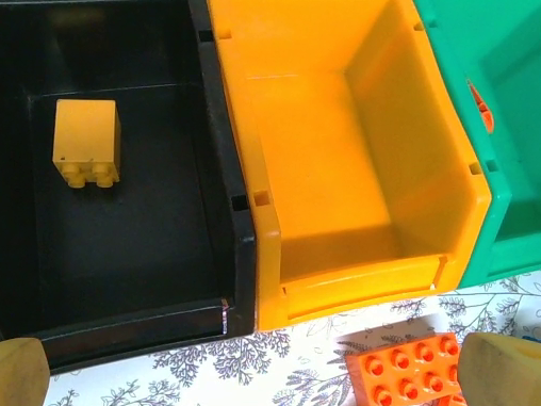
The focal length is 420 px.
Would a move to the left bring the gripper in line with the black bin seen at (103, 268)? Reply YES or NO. YES
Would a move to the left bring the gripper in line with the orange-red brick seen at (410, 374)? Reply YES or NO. NO
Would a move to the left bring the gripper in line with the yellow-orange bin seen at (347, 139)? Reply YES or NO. NO
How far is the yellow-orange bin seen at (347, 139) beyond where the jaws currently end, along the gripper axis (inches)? 8.3 in
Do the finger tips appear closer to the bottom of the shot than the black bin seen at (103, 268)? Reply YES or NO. YES
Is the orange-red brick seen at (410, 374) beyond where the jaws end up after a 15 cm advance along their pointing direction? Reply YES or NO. NO
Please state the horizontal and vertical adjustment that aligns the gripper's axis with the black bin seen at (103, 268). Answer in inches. 3.3 in to the left, then 2.6 in down
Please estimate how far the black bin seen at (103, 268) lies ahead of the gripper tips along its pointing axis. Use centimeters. 12.8 cm
